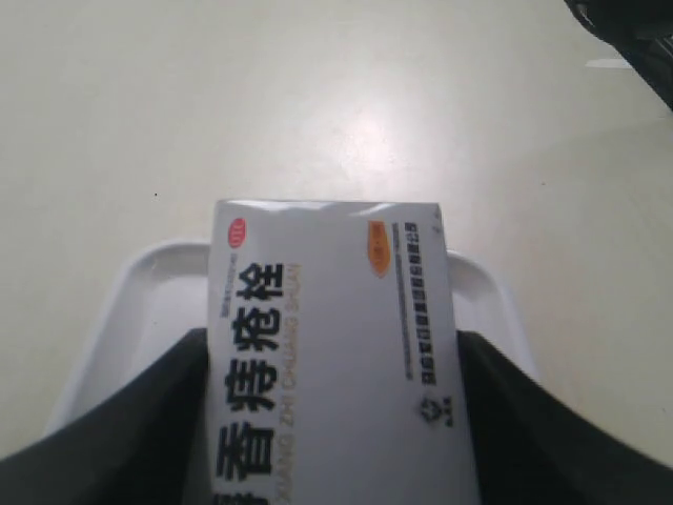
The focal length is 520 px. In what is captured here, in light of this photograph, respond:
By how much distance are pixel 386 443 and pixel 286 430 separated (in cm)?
1.5

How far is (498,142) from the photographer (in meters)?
0.379

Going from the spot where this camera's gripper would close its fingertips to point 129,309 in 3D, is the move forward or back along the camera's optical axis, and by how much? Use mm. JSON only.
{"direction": "forward", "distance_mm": 126}

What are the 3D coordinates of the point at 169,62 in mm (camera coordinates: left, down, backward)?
(143, -145, -452)

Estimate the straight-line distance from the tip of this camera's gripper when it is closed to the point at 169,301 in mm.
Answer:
159

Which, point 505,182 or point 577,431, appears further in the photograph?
point 505,182

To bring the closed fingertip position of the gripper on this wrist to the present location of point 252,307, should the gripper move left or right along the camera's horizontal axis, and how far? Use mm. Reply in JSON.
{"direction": "left", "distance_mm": 18}

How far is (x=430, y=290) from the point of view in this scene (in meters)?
0.108

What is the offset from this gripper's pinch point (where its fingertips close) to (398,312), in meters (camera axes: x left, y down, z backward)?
(-0.011, -0.015, 0.015)

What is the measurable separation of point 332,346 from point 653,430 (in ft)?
0.612

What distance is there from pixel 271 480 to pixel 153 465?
25 millimetres

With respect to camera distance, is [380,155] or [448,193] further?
[380,155]

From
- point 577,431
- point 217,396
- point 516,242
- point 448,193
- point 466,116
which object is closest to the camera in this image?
point 577,431

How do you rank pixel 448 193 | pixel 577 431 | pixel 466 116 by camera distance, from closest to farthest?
pixel 577 431, pixel 448 193, pixel 466 116

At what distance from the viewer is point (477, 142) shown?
0.378m

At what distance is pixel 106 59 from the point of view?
0.451 m

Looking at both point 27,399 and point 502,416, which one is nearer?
point 502,416

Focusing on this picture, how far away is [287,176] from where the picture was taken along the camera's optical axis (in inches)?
13.30

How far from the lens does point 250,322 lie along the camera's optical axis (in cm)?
10.2

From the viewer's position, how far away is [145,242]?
28.6 centimetres

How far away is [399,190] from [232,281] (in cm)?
23.6

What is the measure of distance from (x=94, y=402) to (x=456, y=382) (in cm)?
17.0

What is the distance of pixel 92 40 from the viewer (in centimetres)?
47.8

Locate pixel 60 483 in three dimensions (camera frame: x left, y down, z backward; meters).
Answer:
(0.033, 0.030, -0.062)

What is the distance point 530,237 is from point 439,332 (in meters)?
0.221

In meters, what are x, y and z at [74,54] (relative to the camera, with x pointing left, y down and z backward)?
(0.227, -0.153, -0.456)

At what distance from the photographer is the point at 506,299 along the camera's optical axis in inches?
10.02
